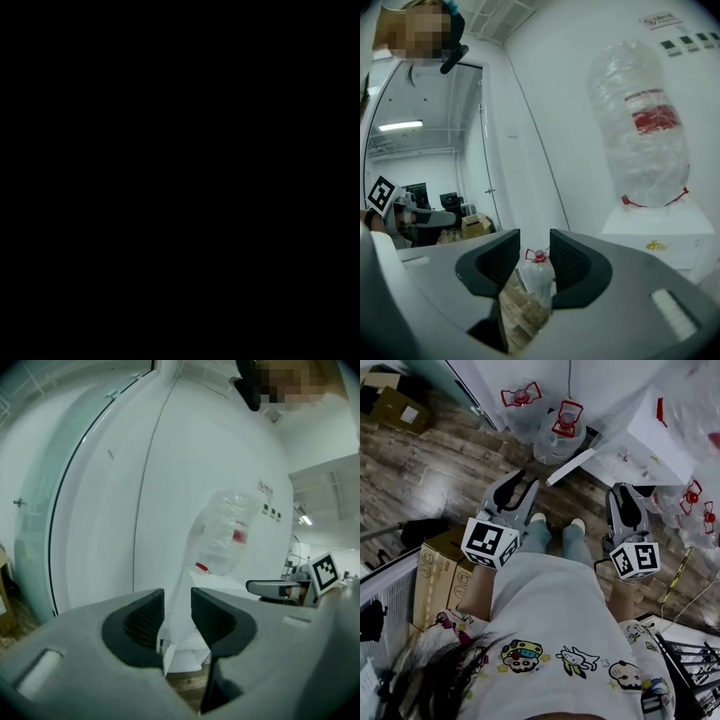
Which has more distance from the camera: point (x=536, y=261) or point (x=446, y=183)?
Point (x=446, y=183) is further away.
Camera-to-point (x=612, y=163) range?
About 301 mm from the camera.
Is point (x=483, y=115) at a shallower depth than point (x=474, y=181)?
yes
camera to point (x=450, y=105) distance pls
1946 mm or so.
